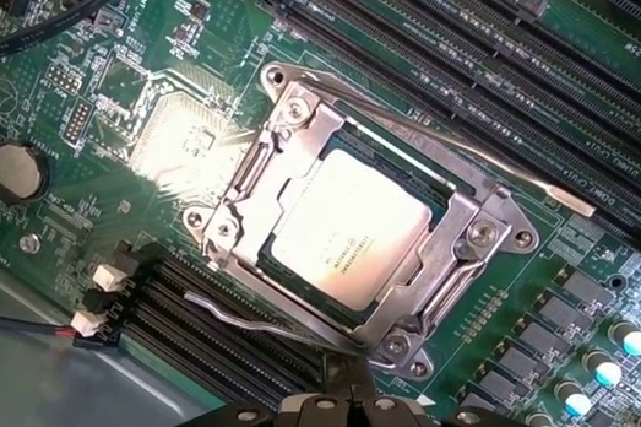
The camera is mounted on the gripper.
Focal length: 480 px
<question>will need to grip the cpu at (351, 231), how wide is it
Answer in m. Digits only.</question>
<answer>0.037</answer>
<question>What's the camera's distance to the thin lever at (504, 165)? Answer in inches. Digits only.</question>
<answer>5.8</answer>
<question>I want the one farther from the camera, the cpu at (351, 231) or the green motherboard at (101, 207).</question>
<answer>green motherboard</answer>
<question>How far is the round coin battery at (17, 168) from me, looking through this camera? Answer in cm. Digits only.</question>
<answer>17.3</answer>
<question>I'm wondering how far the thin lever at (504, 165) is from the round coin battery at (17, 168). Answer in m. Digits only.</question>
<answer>0.167</answer>
